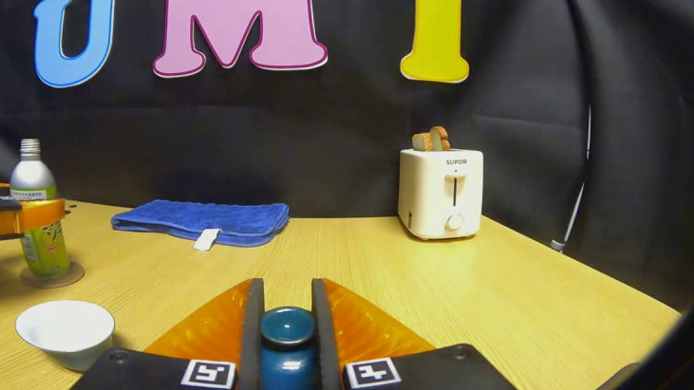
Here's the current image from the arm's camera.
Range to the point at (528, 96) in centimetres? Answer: Roughly 56.4 centimetres.
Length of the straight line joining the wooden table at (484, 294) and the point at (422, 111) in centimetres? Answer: Roughly 44.9 centimetres.
